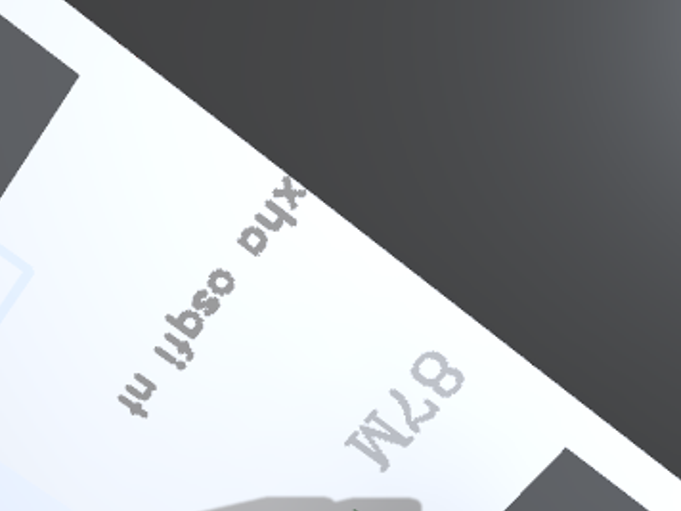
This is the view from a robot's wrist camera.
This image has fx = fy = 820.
Prompt: Along the viewing direction, how far away is the point at (475, 102)? Measure in meters. Reply in plain English.
Response: It's about 0.100 m away.

Prompt: Give me the depth of the point at (178, 309). Measure in meters. Reply in plain English.
Response: 0.106 m or so.

Prompt: If you measured straight from the point at (8, 307) to the point at (165, 87) with a ruler, what would you get? Measure in meters. Reply in plain English.
Response: They're about 0.036 m apart.

Prompt: Give me the depth of the point at (8, 307). Measure in meters. Reply in plain English.
Response: The camera is 0.107 m from the point at (8, 307).

